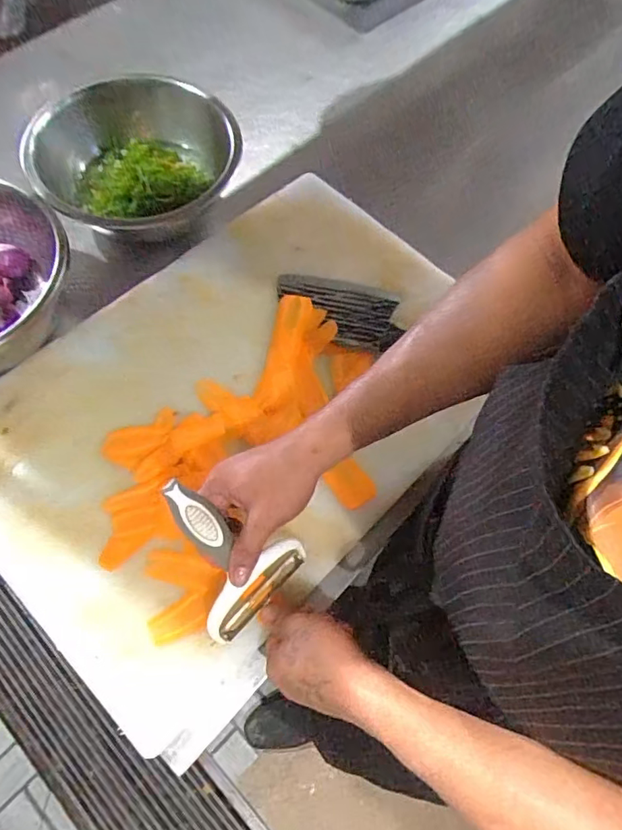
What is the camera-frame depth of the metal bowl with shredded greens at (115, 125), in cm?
65.3
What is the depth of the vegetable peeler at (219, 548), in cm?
45.3
